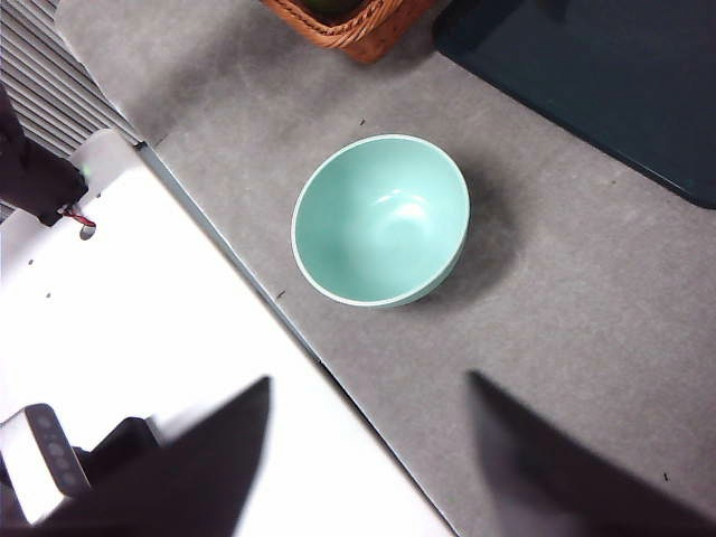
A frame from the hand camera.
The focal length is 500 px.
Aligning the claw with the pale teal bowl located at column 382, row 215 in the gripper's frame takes 1.1 centimetres to the right and 2.8 centimetres down.
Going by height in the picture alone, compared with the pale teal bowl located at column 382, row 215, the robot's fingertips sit lower.
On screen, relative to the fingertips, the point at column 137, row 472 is lower.
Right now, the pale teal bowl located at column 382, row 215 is 26.3 centimetres from the gripper tips.
